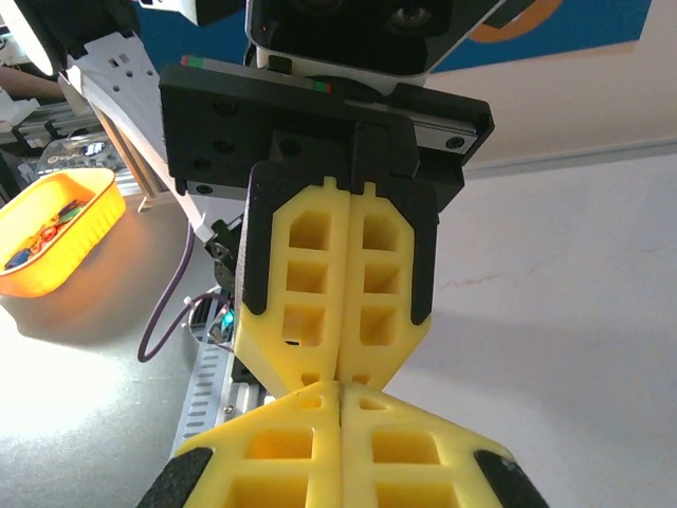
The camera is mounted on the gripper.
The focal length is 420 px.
the spot at pixel 259,141 camera distance: 0.118 meters.
depth separation the spot at pixel 357,453 to the spot at pixel 611,476: 0.264 meters.
foreground pick, the spot at pixel 25,406 vs the spot at pixel 80,305: The spot at pixel 25,406.
depth of the spot at pixel 308,89: 0.114 meters.
3D dist the spot at pixel 25,406 to the spot at pixel 308,89: 0.532 meters.
measured depth of the spot at pixel 102,192: 0.641 meters.
dist the spot at pixel 259,141 to the spot at pixel 357,453: 0.087 meters.
